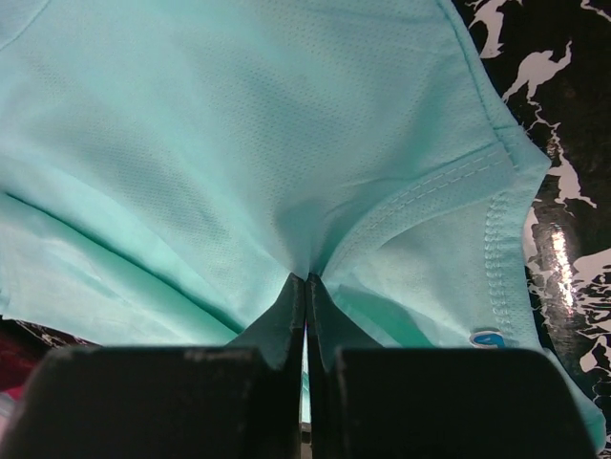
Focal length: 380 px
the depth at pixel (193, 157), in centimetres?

16.4 cm

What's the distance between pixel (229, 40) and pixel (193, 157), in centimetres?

5.7 cm

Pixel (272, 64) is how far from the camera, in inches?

4.9 in

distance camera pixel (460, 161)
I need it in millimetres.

126 mm

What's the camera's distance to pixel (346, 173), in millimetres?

144 mm

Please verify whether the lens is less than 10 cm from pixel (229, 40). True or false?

False

